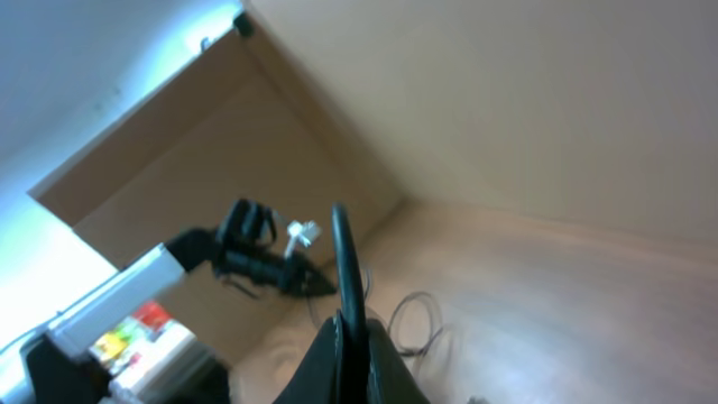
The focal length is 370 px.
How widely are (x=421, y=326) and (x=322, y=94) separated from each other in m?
0.73

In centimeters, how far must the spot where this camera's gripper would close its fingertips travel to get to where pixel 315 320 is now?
98.4

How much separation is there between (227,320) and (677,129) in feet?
3.66

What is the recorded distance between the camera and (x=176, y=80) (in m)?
0.99

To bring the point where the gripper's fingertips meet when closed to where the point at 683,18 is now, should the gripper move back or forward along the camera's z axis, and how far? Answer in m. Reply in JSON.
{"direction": "forward", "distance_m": 0.236}

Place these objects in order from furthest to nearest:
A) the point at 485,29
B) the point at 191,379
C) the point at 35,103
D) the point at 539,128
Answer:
the point at 191,379 → the point at 35,103 → the point at 539,128 → the point at 485,29

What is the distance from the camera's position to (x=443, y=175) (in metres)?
0.93

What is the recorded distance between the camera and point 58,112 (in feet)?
6.38

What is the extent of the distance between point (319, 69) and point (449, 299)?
2.285 ft

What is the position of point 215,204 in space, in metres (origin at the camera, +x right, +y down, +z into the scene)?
(-0.407, 0.011, 1.061)

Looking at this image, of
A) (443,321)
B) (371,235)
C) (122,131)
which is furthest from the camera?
(371,235)

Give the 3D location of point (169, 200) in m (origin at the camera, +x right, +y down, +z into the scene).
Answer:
(-0.521, -0.002, 1.019)

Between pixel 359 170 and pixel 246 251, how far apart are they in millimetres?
666

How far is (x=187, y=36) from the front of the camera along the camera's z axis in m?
2.10

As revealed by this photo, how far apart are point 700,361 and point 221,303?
41.40 inches

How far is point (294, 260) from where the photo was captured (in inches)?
23.37

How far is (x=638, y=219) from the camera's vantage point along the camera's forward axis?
545 millimetres

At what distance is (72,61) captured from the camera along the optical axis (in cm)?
194.1

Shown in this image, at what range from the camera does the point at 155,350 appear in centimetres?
211.9

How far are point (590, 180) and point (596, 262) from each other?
0.14 m

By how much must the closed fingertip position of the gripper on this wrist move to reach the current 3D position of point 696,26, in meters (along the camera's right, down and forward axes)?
(0.310, -0.194, 0.234)

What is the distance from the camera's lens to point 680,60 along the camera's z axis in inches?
14.01

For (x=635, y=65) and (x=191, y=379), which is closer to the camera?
(x=635, y=65)

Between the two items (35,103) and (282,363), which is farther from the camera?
(35,103)

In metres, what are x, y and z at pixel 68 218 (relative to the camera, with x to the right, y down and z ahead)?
(-0.747, 0.045, 0.940)

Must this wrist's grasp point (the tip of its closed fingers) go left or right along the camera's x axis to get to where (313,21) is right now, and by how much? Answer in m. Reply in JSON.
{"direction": "left", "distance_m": 0.097}

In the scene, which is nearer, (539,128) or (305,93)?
(539,128)
